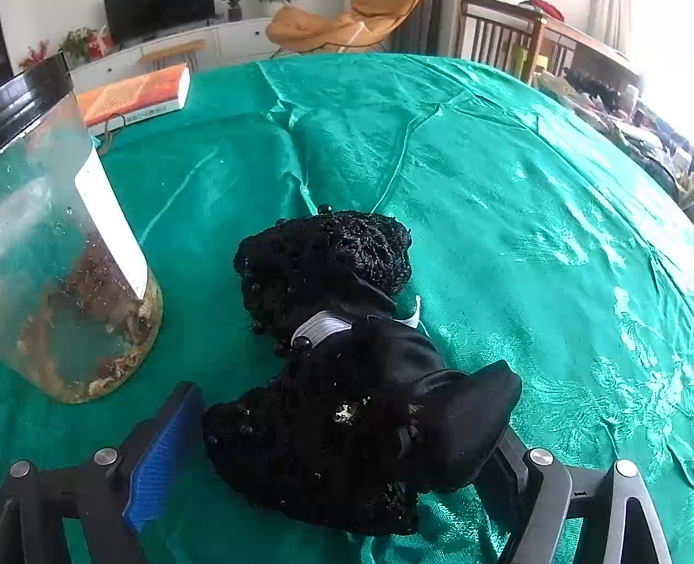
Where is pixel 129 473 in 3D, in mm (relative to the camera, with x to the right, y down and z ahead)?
(-50, 45, 57)

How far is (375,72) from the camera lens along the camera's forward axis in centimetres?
38.2

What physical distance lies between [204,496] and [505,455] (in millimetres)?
93

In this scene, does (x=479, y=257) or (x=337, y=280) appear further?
(x=479, y=257)

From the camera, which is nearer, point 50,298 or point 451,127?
point 50,298

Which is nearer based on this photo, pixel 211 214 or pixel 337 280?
pixel 337 280

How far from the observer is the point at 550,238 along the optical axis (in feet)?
0.593

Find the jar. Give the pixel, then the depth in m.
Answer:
(34, 261), 0.063 m

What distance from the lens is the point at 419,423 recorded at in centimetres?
6.8

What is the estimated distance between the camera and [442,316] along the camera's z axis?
0.140m

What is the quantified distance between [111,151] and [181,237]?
0.178 m

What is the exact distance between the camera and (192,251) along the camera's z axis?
6.22 inches

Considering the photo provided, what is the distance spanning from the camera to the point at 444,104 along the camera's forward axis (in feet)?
1.017

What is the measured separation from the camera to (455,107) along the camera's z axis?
12.21 inches

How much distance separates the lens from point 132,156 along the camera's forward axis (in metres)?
0.229

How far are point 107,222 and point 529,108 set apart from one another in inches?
18.71

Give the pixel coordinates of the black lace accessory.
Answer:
(352, 371)

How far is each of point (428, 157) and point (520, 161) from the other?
0.089 meters

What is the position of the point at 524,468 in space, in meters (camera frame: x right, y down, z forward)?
(0.046, 0.046, 0.066)
